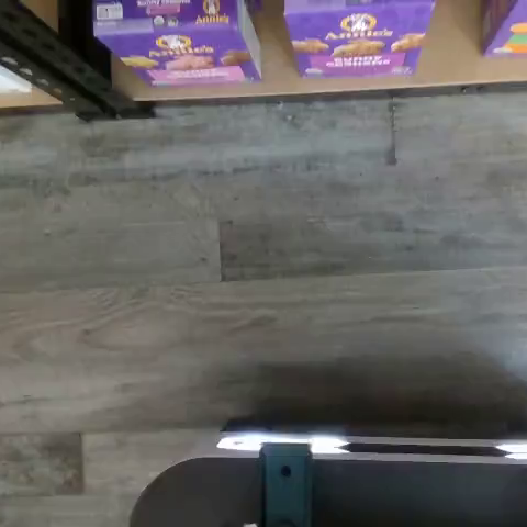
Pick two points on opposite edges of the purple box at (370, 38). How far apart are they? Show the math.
True size: about 13.4 cm
Edge pixels: (292, 38), (423, 38)
Apparent size = 423 - 292 = 131 px
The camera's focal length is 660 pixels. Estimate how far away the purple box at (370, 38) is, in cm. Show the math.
Depth = focal length * true size / apparent size = 660 * 13.4 / 131 = 67.5 cm
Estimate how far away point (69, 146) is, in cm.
91.1
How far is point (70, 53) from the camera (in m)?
0.659
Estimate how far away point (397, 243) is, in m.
0.869
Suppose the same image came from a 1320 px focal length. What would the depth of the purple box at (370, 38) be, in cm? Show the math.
Depth = focal length * true size / apparent size = 1320 * 13.4 / 131 = 135.0 cm
